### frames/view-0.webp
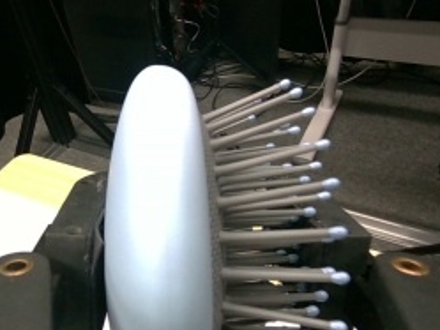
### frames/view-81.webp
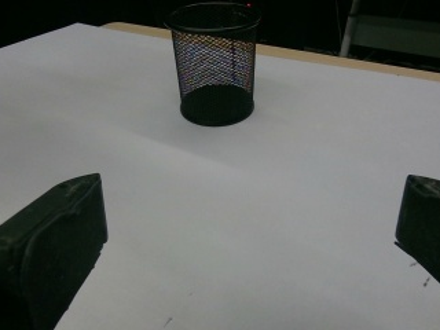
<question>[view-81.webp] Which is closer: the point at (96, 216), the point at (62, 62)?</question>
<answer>point at (96, 216)</answer>
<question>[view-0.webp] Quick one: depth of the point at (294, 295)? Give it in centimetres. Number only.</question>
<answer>8</answer>
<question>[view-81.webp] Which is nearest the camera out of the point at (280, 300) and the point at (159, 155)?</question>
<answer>point at (280, 300)</answer>
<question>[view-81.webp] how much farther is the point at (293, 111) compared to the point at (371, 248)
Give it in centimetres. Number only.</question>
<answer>13</answer>
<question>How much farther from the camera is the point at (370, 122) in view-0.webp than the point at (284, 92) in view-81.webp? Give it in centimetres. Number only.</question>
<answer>130</answer>
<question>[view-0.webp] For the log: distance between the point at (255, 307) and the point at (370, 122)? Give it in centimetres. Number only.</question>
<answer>170</answer>
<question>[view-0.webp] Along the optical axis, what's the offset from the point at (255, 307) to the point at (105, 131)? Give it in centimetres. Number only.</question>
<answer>146</answer>
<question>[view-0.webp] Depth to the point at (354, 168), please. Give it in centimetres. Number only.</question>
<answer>147</answer>
